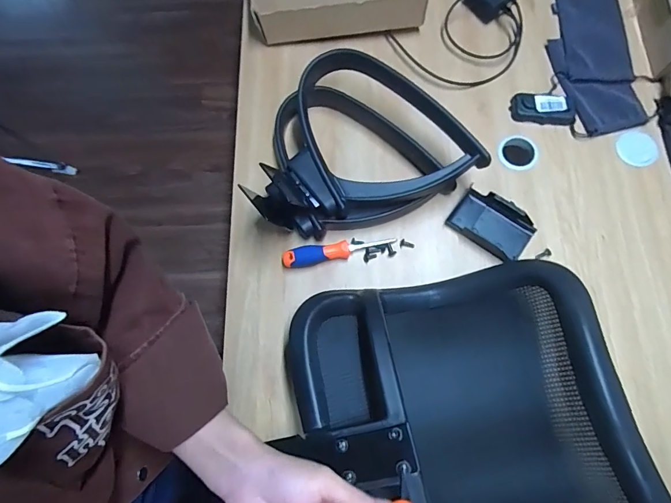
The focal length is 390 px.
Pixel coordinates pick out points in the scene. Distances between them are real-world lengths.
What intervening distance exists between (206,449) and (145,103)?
1775 mm

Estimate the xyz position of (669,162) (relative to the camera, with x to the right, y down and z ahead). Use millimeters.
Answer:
(575, -153, 676)

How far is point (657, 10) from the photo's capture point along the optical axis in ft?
2.397

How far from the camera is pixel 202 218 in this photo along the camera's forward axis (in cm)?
154.2

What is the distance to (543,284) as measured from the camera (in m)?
0.528

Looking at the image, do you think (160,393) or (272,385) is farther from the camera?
(272,385)

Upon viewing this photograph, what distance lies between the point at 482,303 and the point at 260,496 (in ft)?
1.306

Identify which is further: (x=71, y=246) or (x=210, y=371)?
(x=210, y=371)

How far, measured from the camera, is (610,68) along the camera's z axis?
0.721 metres

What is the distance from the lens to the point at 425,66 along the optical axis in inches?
29.55

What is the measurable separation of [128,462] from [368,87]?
24.55 inches

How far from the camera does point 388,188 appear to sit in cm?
60.9

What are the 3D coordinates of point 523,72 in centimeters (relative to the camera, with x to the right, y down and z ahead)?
(35.1, -33.3, 73.3)

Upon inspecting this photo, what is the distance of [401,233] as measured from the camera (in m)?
0.654

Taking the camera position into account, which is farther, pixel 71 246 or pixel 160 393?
pixel 160 393

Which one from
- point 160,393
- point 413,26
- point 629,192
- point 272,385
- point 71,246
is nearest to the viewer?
point 71,246

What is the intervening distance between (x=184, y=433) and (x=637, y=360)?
2.044 ft

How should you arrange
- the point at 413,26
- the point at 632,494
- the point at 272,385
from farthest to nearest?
1. the point at 413,26
2. the point at 272,385
3. the point at 632,494

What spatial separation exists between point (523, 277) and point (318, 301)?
286 mm

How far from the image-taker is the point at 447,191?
2.144 feet

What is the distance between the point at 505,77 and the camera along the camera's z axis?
732mm

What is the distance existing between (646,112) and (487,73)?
28.4cm

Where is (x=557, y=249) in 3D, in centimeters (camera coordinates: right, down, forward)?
(36.0, -0.3, 63.8)
